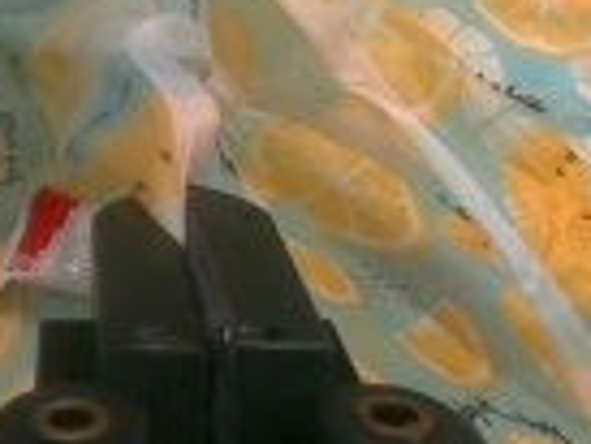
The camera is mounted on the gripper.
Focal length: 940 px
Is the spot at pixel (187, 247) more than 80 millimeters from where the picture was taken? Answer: yes
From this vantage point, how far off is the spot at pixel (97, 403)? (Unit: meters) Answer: It's about 0.073 meters away.
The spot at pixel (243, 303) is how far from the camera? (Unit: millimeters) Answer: The camera is 88 millimeters from the spot at pixel (243, 303).
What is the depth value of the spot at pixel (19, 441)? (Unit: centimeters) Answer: The depth is 6.7 centimeters.
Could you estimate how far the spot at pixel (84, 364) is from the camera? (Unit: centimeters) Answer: Roughly 9.0 centimeters from the viewpoint.
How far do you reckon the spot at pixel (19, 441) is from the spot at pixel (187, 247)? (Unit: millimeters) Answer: I'd say 41 millimeters.
